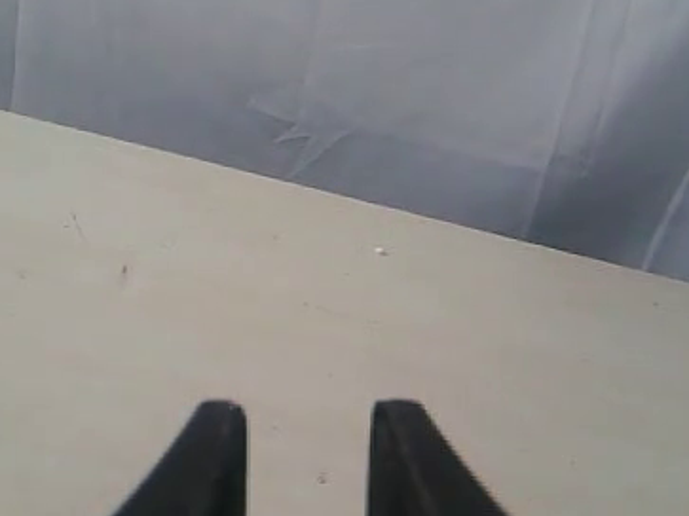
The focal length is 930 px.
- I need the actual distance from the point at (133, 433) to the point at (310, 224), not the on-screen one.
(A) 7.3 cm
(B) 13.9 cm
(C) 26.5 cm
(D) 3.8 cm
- C
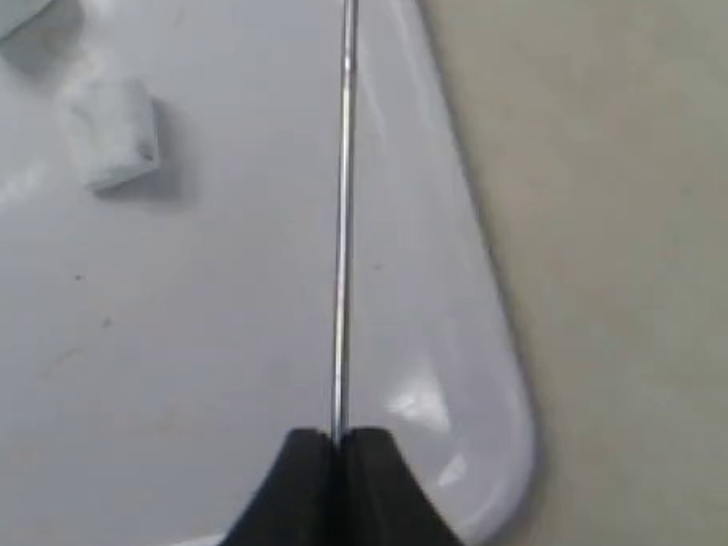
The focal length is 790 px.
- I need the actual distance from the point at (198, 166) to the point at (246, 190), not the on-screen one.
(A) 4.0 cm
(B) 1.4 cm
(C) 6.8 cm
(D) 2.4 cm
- B
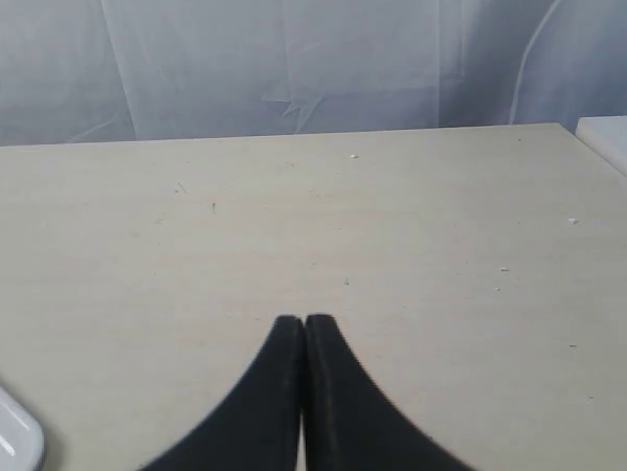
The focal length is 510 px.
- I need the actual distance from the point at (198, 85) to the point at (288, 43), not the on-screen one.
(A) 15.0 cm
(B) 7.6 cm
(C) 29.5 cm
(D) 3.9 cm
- A
